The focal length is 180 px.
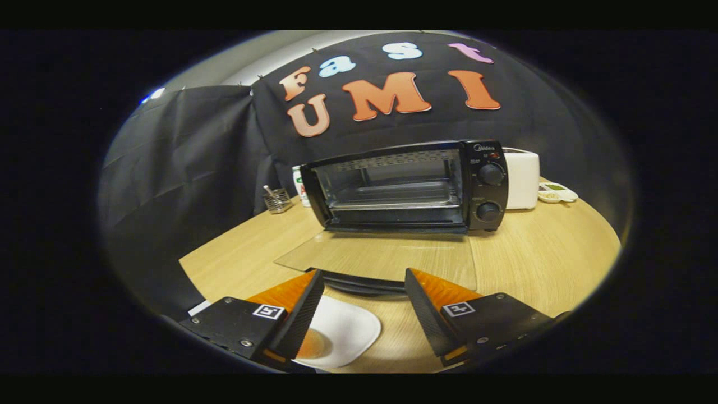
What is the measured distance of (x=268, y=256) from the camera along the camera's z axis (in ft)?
1.151

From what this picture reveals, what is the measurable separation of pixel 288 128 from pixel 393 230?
101.8cm

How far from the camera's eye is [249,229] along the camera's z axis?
21.69 inches

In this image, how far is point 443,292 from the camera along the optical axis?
0.321 feet

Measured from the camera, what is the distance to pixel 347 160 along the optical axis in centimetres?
29.1

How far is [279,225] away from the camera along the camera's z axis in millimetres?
532

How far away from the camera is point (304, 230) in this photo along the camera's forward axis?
455 millimetres

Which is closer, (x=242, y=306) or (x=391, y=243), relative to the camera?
(x=242, y=306)

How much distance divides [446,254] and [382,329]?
15.7cm

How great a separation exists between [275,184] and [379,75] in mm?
991

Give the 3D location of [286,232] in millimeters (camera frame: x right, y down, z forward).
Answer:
(-209, 72, 464)

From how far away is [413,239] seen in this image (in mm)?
311

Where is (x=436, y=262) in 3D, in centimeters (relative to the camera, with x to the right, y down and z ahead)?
(10.4, 8.7, 24.0)

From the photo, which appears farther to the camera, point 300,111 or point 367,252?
point 300,111

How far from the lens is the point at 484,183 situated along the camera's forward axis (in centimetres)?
21.6

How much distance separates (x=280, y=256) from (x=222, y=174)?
891 mm

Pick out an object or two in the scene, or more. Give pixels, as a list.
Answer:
- small white dish [555, 193]
- white appliance [523, 177]
- round wooden table [538, 258]
- black toaster oven [404, 185]
- metal mesh holder [277, 200]
- dark handle [364, 285]

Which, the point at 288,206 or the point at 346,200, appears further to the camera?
the point at 288,206
